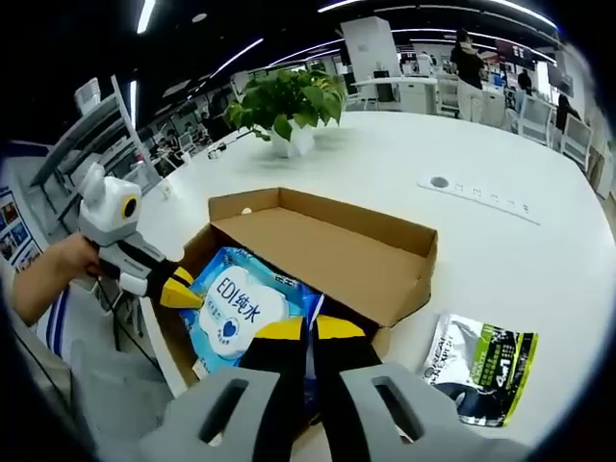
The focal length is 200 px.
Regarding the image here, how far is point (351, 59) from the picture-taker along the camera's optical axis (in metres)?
3.922

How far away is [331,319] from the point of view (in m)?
0.101

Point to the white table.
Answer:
(501, 241)

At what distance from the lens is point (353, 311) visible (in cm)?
14.4

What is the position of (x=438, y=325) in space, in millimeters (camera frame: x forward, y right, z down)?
(177, 147, 112)

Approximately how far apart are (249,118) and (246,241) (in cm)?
43.7

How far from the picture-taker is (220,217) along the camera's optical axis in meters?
0.314

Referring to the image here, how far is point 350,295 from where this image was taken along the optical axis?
160 millimetres

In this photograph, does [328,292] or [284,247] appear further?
[284,247]

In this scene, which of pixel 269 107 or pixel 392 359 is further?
pixel 269 107

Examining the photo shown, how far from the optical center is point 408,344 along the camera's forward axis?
17.7 cm

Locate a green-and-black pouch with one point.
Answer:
(479, 364)

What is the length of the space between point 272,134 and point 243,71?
639.7 centimetres

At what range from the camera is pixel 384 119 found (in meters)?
0.729

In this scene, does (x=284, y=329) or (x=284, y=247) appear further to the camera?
(x=284, y=247)

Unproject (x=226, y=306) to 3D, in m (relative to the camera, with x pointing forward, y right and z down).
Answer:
(0.159, -0.073, 0.070)

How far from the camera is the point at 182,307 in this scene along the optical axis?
0.175 m

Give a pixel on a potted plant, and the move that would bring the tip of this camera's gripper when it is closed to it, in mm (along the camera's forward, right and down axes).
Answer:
[289,101], offset (355, -66, -403)

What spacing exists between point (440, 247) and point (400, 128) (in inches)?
21.81

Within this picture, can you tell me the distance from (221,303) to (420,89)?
3130 millimetres
